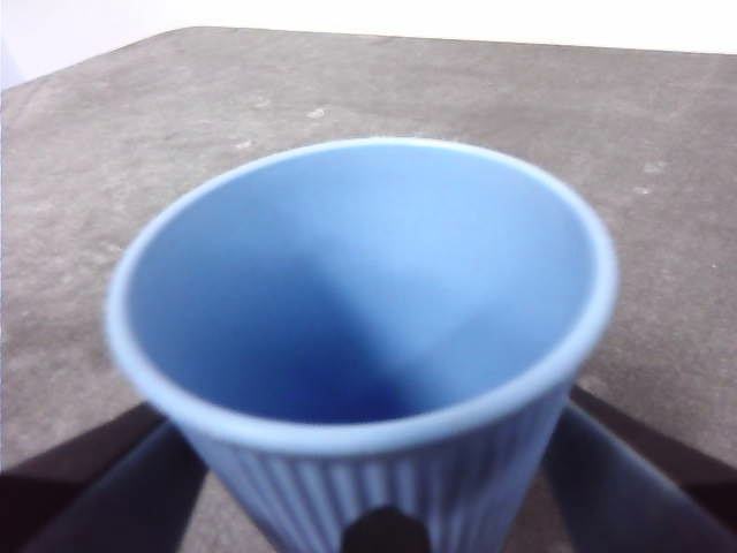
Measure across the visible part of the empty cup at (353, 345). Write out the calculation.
Actual span ≈ 7.1 cm
Edge pixels: (109, 345), (593, 345)
Span in pixels = 593 − 109 = 484 px
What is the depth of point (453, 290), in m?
0.126
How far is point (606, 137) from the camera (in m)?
0.344
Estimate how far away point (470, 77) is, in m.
0.462
